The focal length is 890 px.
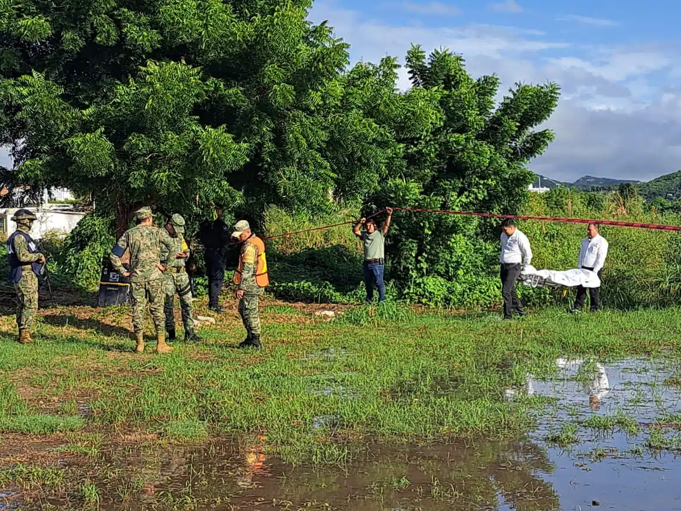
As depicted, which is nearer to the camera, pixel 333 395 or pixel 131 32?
pixel 333 395

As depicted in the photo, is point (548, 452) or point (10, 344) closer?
point (548, 452)

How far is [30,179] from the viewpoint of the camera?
13340 mm

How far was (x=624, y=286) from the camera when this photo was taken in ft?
55.7

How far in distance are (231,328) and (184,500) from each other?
27.0 ft

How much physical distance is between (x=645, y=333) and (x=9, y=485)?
968 cm

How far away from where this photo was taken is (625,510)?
5607mm

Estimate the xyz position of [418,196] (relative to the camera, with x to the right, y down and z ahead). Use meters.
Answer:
(1.50, -1.15, 17.08)

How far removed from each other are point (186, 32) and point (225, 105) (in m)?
1.30

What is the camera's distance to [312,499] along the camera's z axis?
19.4ft

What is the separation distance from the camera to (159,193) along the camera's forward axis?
13.3m

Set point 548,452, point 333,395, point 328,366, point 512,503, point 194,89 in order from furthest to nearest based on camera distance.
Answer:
point 194,89, point 328,366, point 333,395, point 548,452, point 512,503

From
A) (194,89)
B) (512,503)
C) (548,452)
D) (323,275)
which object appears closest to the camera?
(512,503)

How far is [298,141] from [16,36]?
14.8 feet

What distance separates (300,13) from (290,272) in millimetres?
7477

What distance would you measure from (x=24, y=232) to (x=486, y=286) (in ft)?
28.4

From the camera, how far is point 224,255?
16135mm

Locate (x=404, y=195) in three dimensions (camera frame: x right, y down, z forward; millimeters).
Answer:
(1223, -1149, 16949)

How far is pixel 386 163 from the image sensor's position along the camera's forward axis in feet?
54.7

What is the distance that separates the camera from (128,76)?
1345 cm

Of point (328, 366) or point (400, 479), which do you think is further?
point (328, 366)

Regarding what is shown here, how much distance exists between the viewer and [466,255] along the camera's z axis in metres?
17.4

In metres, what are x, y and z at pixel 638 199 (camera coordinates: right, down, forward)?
(7.91, -1.48, 23.29)
